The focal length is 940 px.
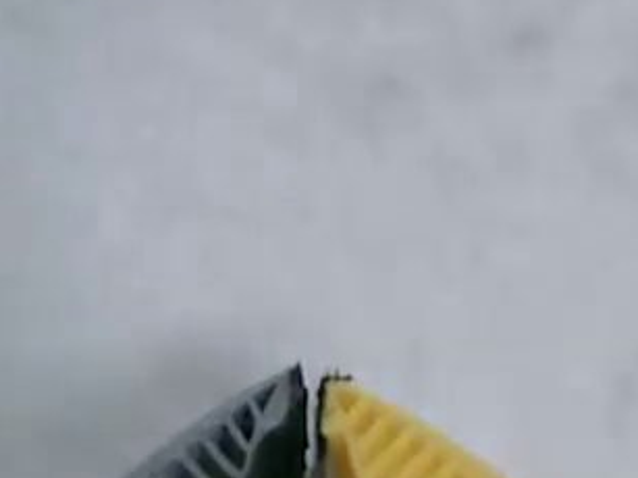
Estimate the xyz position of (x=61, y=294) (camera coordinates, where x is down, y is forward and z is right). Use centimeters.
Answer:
(0.9, 15.7, -4.2)

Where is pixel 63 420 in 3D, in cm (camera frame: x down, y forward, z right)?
(2.9, 15.3, -4.1)

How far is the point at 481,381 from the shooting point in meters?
0.139

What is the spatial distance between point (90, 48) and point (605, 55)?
85mm

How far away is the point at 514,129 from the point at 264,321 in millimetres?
49

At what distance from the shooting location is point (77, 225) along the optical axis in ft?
0.519

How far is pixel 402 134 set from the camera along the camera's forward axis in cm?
14.7

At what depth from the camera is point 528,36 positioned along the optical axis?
0.475 ft

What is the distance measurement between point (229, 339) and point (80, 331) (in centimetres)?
2.5

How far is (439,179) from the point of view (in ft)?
0.475

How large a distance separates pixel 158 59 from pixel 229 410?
0.067 metres

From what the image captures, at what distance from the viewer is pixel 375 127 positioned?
0.488 ft

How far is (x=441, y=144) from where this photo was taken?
0.146m

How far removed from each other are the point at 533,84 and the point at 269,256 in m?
0.049

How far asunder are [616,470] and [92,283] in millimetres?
87

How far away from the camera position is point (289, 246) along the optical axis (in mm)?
149

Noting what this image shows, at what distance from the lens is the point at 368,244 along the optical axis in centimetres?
14.6

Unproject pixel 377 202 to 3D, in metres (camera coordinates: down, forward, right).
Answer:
(-0.006, 0.147, 0.009)
